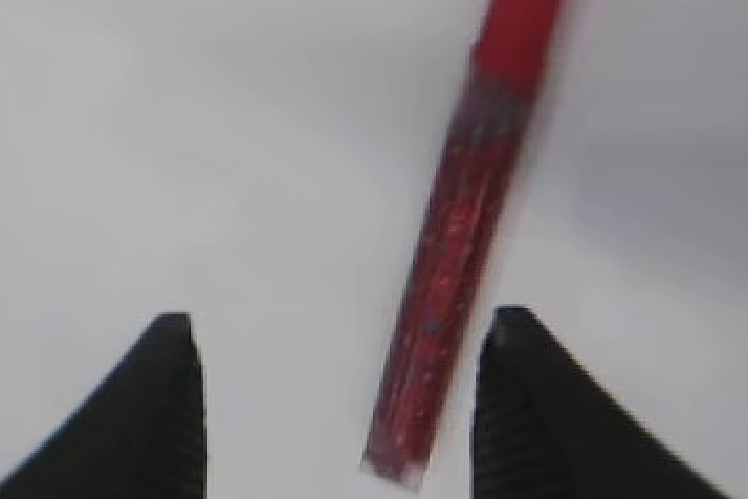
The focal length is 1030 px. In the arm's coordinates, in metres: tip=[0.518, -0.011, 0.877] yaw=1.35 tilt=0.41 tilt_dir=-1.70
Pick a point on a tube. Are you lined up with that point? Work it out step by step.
Tube: pixel (476, 187)
Going straight down, the gripper lands at: (490, 96)
Error right in the picture ≈ -0.001 m
Error up in the picture ≈ -0.019 m
Picture right, in the arm's axes = (cos(yaw), sin(yaw)) = (cos(1.35), sin(1.35)) = (0.219, 0.976)
Picture up, in the arm's axes = (-sin(yaw), cos(yaw)) = (-0.976, 0.219)
Move = error right * picture right + error up * picture up = -0.001 * (0.219, 0.976) + (-0.019) * (-0.976, 0.219) = (0.018, -0.005) m
New position = tip + move = (0.518, -0.011) + (0.018, -0.005) = (0.536, -0.016) m
Length of the move = sqrt(0.018^2 + (-0.005)^2) = 0.019 m
Lined up (within 0.02 m)? 0.019 < 0.02, so yes
